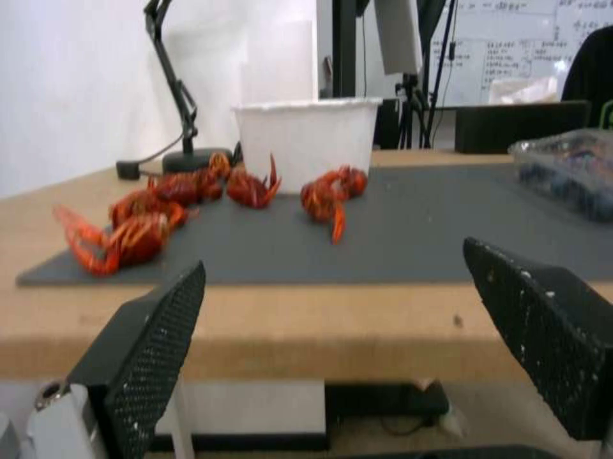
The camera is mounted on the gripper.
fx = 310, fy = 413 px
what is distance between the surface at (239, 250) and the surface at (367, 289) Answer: I get 11.7 cm.
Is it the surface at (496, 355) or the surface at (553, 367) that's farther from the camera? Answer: the surface at (496, 355)
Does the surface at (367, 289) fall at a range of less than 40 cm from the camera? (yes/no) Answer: Yes
